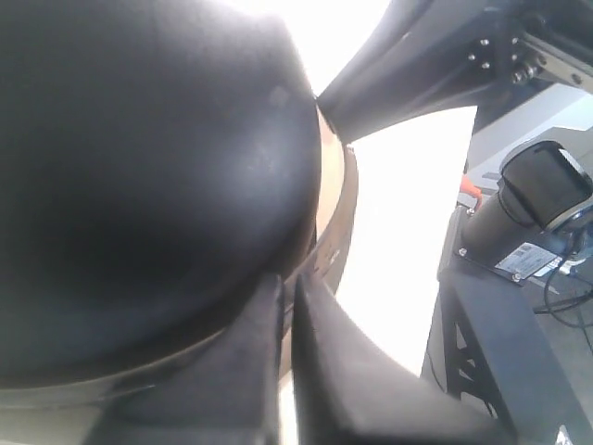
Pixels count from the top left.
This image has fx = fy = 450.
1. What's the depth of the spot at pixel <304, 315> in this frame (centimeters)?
9.3 centimeters
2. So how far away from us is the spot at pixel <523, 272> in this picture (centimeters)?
56.6 centimeters
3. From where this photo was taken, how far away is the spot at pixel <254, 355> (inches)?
2.9 inches
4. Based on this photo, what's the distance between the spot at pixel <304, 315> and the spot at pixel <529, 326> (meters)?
0.567 meters
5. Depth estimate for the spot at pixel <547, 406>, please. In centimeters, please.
53.8 centimeters
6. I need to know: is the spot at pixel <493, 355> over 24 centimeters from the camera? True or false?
true
